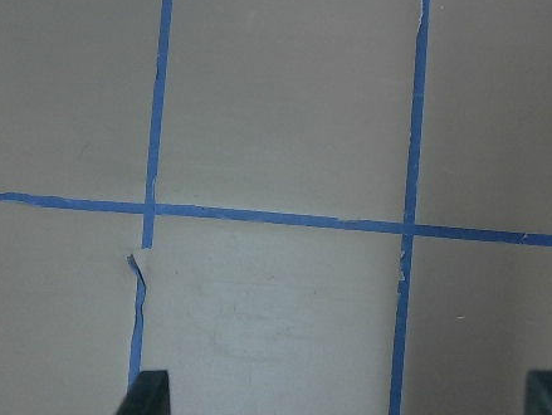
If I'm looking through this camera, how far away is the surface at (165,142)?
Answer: 21.8 inches
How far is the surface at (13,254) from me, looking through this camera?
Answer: 22.7 inches
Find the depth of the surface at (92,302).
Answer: 22.3 inches
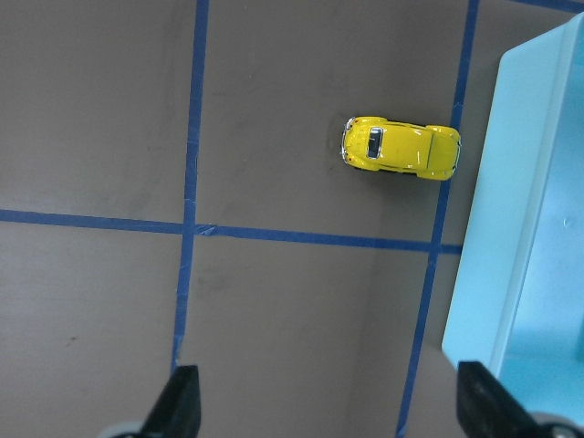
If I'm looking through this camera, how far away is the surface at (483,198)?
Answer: 15.6 inches
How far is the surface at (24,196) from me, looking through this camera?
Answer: 13.9 inches
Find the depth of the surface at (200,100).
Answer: 14.2 inches
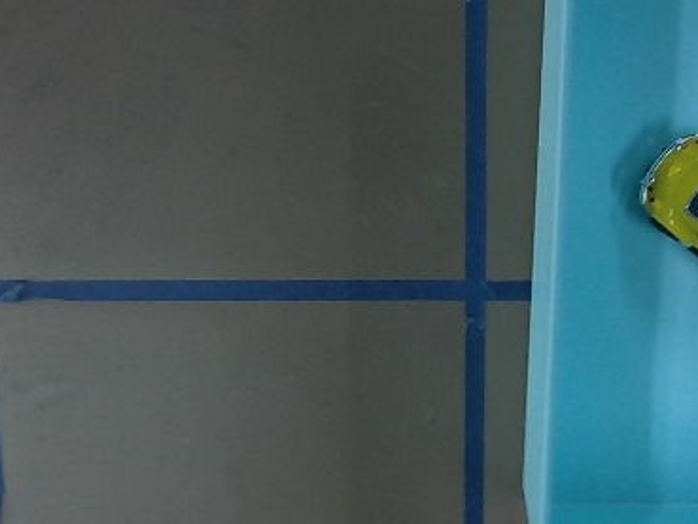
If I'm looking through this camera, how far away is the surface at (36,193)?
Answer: 16.9 inches
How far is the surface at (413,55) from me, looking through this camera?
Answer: 16.0 inches
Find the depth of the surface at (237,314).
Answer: 17.0 inches
